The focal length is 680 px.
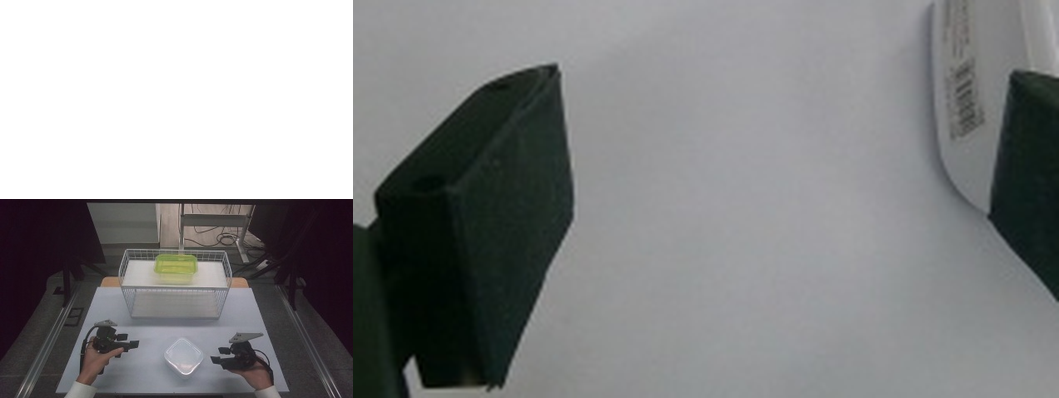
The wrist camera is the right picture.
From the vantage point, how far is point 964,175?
0.224 m

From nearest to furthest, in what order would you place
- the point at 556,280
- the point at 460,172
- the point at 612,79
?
the point at 460,172
the point at 556,280
the point at 612,79

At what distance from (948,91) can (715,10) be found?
3.39 inches

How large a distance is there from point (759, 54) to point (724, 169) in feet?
0.152

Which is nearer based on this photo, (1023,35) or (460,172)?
(460,172)

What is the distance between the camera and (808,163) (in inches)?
8.72

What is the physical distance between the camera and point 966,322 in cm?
22.3

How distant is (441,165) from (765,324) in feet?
0.446

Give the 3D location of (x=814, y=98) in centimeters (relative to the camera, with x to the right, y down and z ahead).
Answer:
(3.8, -3.5, 23.1)

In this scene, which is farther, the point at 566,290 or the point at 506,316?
the point at 566,290

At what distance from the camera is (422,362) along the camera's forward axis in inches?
3.23

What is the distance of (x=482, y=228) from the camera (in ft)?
0.259

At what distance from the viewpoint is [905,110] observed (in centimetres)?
24.3

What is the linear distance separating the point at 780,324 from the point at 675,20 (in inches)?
4.07

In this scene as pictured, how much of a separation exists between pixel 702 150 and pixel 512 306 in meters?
0.126

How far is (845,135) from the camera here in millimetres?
230

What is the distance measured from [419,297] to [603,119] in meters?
0.128

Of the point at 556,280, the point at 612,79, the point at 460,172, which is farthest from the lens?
the point at 612,79

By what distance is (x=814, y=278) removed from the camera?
0.685 feet

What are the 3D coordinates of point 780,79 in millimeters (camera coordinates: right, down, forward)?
(26, -41, 228)

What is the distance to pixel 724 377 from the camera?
0.189 m

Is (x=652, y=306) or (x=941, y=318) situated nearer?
(x=652, y=306)

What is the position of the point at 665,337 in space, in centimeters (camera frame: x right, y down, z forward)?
(-1.1, 3.7, 18.7)
